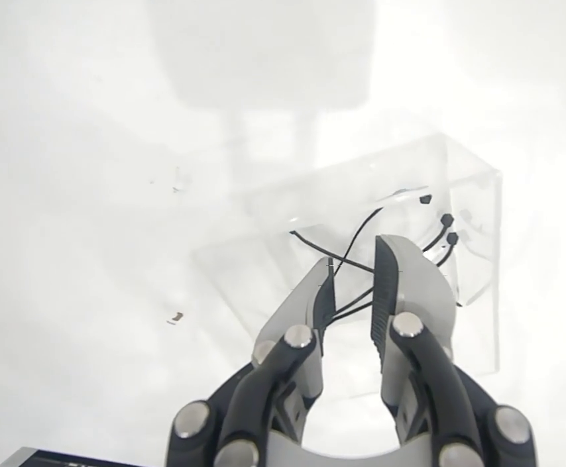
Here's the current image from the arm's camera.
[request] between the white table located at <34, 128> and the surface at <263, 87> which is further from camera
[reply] It would be the white table located at <34, 128>.
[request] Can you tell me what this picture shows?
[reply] A two-fingered gripper reaches toward a transparent container with thin black strips in it, on a white surface.
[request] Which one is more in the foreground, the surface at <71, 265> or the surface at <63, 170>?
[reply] The nearer one is the surface at <63, 170>.
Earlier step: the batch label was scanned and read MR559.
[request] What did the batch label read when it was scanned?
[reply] It read MR559.
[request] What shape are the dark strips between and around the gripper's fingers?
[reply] They are long, thin and slightly curved.
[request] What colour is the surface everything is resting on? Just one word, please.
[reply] White
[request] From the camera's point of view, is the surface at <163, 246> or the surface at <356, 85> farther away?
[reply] Farther: the surface at <163, 246>
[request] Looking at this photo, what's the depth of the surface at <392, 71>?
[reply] It's about 4.0 in away.
